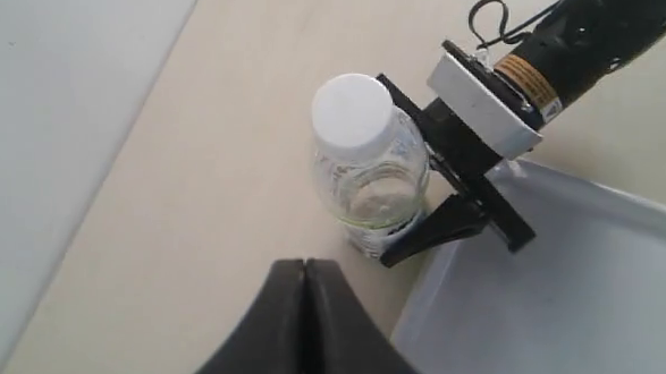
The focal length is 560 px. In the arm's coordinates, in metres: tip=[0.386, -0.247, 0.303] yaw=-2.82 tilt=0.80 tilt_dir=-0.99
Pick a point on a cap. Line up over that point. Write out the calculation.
Cap: pixel (352, 118)
Where the gripper would land: (419, 370)
Error right in the picture: about -0.006 m
Error up in the picture: about 0.094 m
Picture right, in the arm's axes = (cos(yaw), sin(yaw)) = (cos(-2.82), sin(-2.82)) = (-0.949, -0.316)
Picture up, in the arm's axes = (-sin(yaw), cos(yaw)) = (0.316, -0.949)
Move = error right * picture right + error up * picture up = -0.006 * (-0.949, -0.316) + 0.094 * (0.316, -0.949) = (0.035, -0.087) m
Goal = tip + move = (0.386, -0.247) + (0.035, -0.087) = (0.421, -0.334) m
Distance to move = sqrt(0.035^2 + (-0.087)^2) = 0.094 m
Already lined up (within 0.02 m)? 0.094 >= 0.02, so no
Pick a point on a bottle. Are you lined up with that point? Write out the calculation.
Bottle: pixel (379, 190)
Where the gripper would land: (419, 370)
Error right in the picture: about -0.003 m
Error up in the picture: about 0.082 m
Picture right, in the arm's axes = (cos(yaw), sin(yaw)) = (cos(-2.82), sin(-2.82)) = (-0.949, -0.316)
Picture up, in the arm's axes = (-sin(yaw), cos(yaw)) = (0.316, -0.949)
Move = error right * picture right + error up * picture up = -0.003 * (-0.949, -0.316) + 0.082 * (0.316, -0.949) = (0.029, -0.077) m
Goal = tip + move = (0.386, -0.247) + (0.029, -0.077) = (0.415, -0.324) m
Distance to move = sqrt(0.029^2 + (-0.077)^2) = 0.082 m
Lined up (within 0.02 m)? 0.082 >= 0.02, so no
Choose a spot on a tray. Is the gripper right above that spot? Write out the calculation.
Tray: pixel (556, 337)
Where the gripper would land: (419, 370)
Error right in the picture: about 0.097 m
Error up in the picture: about 0.022 m
Picture right, in the arm's axes = (cos(yaw), sin(yaw)) = (cos(-2.82), sin(-2.82)) = (-0.949, -0.316)
Picture up, in the arm's axes = (-sin(yaw), cos(yaw)) = (0.316, -0.949)
Move = error right * picture right + error up * picture up = 0.097 * (-0.949, -0.316) + 0.022 * (0.316, -0.949) = (-0.085, -0.052) m
Goal = tip + move = (0.386, -0.247) + (-0.085, -0.052) = (0.301, -0.299) m
Distance to move = sqrt((-0.085)^2 + (-0.052)^2) = 0.100 m
Lined up (within 0.02 m)? 0.100 >= 0.02, so no
